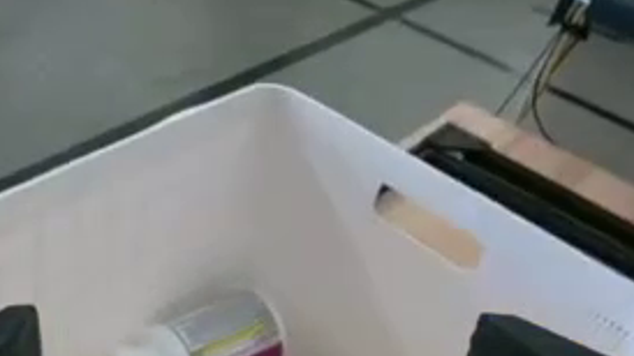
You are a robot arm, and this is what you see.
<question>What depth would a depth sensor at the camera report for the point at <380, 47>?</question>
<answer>approx. 3.09 m</answer>
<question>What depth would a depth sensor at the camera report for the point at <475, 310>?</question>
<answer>approx. 0.57 m</answer>
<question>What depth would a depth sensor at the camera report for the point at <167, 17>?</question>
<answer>approx. 2.98 m</answer>
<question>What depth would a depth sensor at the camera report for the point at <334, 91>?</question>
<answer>approx. 2.74 m</answer>
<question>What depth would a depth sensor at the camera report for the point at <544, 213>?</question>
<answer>approx. 0.83 m</answer>
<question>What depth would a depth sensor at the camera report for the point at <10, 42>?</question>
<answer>approx. 2.63 m</answer>
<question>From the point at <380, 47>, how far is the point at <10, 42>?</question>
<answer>approx. 1.44 m</answer>
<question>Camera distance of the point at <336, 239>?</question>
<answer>approx. 0.61 m</answer>
